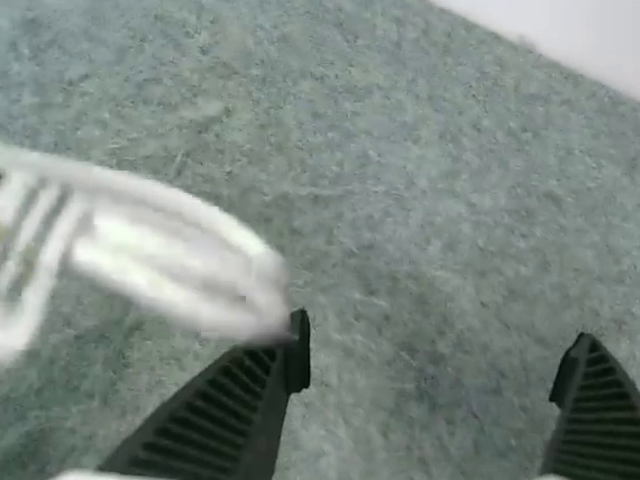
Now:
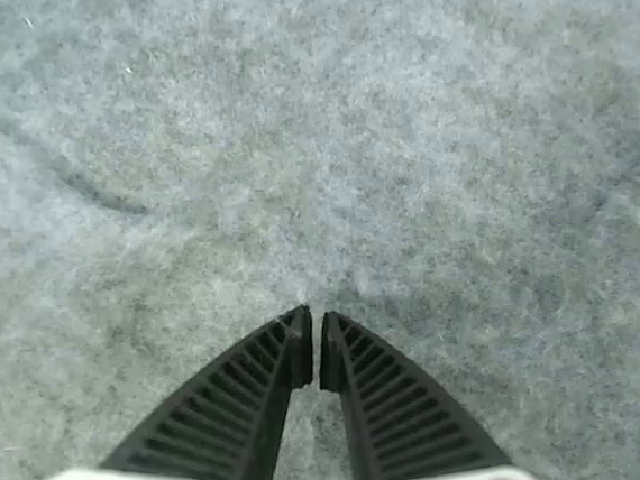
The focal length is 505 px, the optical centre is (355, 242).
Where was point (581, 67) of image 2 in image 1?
out of view
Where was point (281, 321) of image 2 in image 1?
moved
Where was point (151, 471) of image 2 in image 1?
on the gripper
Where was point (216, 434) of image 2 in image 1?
on the gripper
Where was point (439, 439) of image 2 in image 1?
on the gripper
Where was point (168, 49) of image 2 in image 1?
out of view
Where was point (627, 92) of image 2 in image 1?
out of view
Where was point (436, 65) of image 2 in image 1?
out of view
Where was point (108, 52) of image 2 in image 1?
out of view
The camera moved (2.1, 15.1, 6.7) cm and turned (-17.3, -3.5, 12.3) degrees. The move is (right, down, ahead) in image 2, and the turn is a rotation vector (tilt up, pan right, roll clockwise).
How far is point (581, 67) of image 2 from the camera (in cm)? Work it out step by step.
Match in image 1: out of view, so can't triangulate
Depth ≈ 15.0 cm
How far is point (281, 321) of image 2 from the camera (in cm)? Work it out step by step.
Match in image 1: it moved, so can't triangulate
Depth ≈ 12.2 cm
